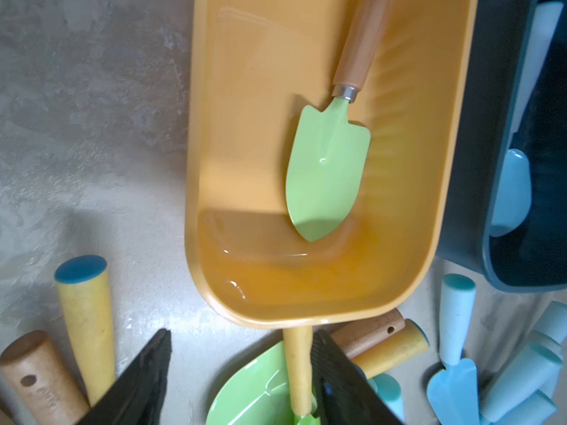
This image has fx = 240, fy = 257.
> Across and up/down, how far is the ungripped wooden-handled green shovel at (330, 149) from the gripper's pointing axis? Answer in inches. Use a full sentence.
To center the ungripped wooden-handled green shovel at (330, 149) on the tool axis, the gripper moves 2.5 inches to the right and 1.7 inches up.
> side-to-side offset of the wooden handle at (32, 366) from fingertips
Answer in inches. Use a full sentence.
The lateral offset of the wooden handle at (32, 366) from the gripper fingertips is 4.7 inches to the left.
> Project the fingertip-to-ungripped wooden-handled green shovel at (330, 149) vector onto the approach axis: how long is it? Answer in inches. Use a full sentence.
To be level with the ungripped wooden-handled green shovel at (330, 149), the gripper must still advance 4.7 inches.
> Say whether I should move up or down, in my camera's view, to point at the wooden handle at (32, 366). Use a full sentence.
To face the wooden handle at (32, 366) head-on, the arm should shift in its camera frame down.
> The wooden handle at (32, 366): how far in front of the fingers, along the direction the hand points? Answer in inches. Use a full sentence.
The approach-axis offset between the TCP and the wooden handle at (32, 366) is 0.7 inches.
